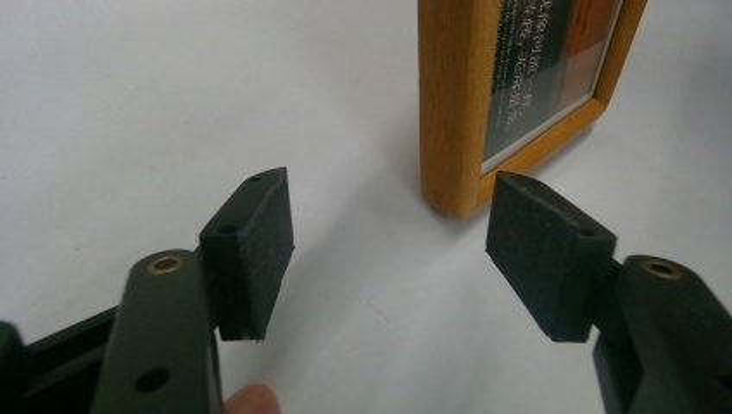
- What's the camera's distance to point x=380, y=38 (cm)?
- 20.9 centimetres
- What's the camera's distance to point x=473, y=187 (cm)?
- 14.0 centimetres
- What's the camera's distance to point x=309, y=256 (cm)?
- 13.9 centimetres
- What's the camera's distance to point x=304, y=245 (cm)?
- 14.1 centimetres
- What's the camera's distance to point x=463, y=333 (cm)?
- 13.5 centimetres
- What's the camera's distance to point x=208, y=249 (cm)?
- 7.2 centimetres
